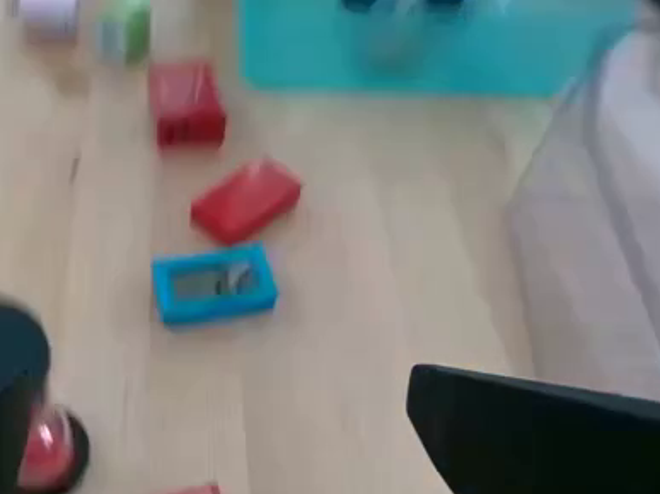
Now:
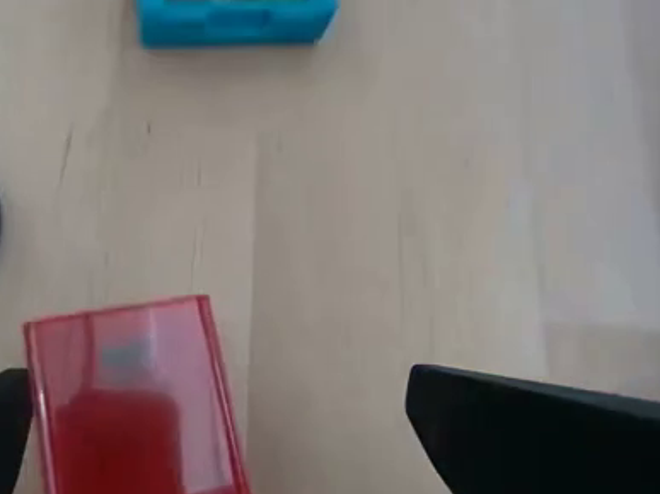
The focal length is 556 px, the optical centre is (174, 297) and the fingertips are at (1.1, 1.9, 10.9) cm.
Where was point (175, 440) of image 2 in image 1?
out of view
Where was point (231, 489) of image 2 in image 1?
out of view
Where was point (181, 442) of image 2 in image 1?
out of view
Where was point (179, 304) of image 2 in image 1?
[201, 491]
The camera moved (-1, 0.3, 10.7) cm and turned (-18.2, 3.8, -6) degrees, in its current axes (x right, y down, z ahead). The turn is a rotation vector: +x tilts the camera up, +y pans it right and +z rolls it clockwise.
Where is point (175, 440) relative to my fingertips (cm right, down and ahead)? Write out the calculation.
Same point in image 1: out of view, so can't triangulate
Depth by eye ≈ 12.3 cm
Right of the camera = (x - centre x) · depth / focal length = (175 - 174) · 12.3 / 556 = 0.0 cm
Down from the camera = (y - centre y) · depth / focal length = (440 - 297) · 12.3 / 556 = 3.2 cm
From the fingertips = (right, down, depth) - fingertips = (0.0, 3.2, 12.3) - (1.1, 1.9, 10.9) = (-1.1, 1.3, 1.4) cm
Between the fingers? maybe
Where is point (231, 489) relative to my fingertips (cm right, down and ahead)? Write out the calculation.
Same point in image 1: out of view, so can't triangulate
Depth by eye ≈ 12.1 cm
Right of the camera = (x - centre x) · depth / focal length = (231 - 174) · 12.1 / 556 = 1.2 cm
Down from the camera = (y - centre y) · depth / focal length = (489 - 297) · 12.1 / 556 = 4.2 cm
From the fingertips = (right, down, depth) - fingertips = (1.2, 4.2, 12.1) - (1.1, 1.9, 10.9) = (0.1, 2.3, 1.2) cm
Between the fingers? no
